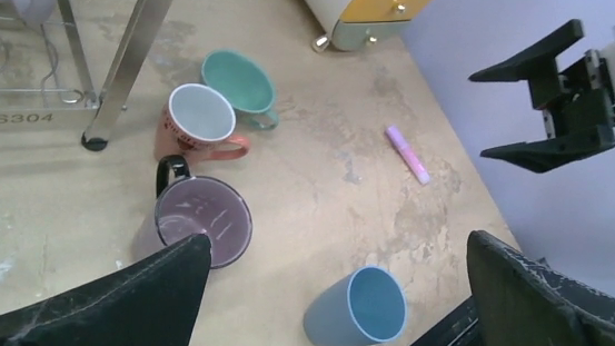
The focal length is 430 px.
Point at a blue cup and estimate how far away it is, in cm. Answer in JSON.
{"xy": [347, 314], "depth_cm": 42.1}
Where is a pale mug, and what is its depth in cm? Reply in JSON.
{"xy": [196, 125], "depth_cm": 46.2}
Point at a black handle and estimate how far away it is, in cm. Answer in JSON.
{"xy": [174, 162], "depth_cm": 40.4}
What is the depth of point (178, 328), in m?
0.120
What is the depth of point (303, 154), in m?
0.622
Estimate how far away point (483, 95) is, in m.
0.918
